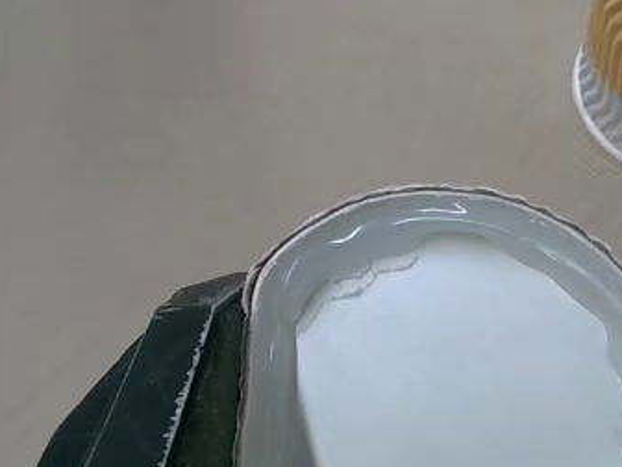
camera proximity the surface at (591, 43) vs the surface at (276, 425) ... The surface at (276, 425).
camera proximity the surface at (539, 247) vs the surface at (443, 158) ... The surface at (539, 247).
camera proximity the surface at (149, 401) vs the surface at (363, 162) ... The surface at (149, 401).
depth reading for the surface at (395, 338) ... 0.090 m.
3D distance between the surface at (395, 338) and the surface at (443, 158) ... 0.109 m.
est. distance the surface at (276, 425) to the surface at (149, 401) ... 0.020 m.
